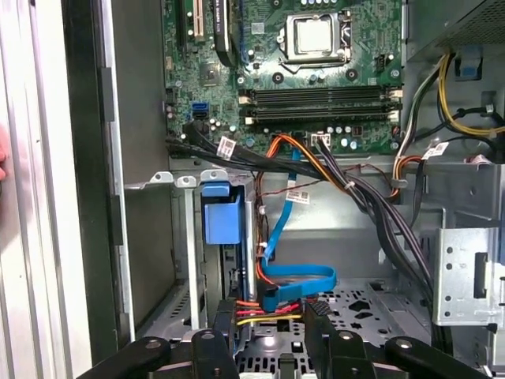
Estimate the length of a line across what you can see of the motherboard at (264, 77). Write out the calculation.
True size ≈ 24.5 cm
Edges: (166, 77), (401, 77)
Apparent size = 401 − 166 = 235 px
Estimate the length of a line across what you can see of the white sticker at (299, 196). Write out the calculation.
True size ≈ 2.3 cm
Edges: (286, 195), (309, 198)
Apparent size = √((309 − 286)² + (198 − 195)²) = 23 px
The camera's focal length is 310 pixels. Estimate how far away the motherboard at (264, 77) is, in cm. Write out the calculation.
Depth = focal length × true size / apparent size = 310 × 24.5 / 235 = 32.3 cm
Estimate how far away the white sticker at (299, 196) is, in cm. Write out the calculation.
Depth = focal length × true size / apparent size = 310 × 2.3 / 23 = 31.0 cm
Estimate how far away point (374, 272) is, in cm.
35.8
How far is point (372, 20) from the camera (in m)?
0.314
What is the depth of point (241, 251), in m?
0.214
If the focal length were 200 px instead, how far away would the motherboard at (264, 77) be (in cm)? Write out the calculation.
Depth = focal length × true size / apparent size = 200 × 24.5 / 235 = 20.9 cm
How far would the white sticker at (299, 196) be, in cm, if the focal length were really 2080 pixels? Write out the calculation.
Depth = focal length × true size / apparent size = 2080 × 2.3 / 23 = 208.0 cm
